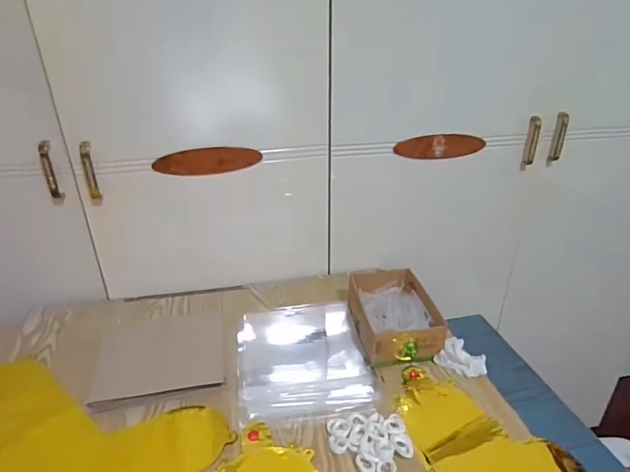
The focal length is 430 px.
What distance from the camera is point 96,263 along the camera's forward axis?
838 millimetres

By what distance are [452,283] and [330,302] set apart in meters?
0.343

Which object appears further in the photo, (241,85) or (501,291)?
(501,291)

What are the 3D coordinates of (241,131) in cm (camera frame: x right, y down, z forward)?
(-13.6, -19.4, 80.7)

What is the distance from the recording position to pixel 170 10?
2.263 ft

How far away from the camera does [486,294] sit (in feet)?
3.481

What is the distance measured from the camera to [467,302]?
3.464 feet

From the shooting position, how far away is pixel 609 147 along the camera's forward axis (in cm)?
127.0

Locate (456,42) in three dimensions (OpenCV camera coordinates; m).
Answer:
(0.318, -0.435, 0.974)

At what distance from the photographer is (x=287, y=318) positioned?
0.829 meters

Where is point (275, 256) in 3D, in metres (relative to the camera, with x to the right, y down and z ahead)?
(-0.084, 0.044, 0.918)

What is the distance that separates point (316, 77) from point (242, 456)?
2.065ft

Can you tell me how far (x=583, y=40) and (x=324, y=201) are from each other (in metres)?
0.936

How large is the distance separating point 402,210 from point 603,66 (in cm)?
80.7

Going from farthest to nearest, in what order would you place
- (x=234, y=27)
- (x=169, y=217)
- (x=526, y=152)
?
(x=526, y=152) → (x=169, y=217) → (x=234, y=27)

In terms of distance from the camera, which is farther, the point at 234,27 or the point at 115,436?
the point at 234,27

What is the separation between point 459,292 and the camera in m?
1.048

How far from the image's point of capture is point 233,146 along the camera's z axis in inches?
31.96

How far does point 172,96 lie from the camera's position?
75.1 cm

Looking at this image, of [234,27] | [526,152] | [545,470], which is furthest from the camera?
[526,152]

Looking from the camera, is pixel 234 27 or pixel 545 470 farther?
pixel 234 27

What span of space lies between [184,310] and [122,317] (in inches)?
4.45

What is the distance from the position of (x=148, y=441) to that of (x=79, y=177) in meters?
0.470
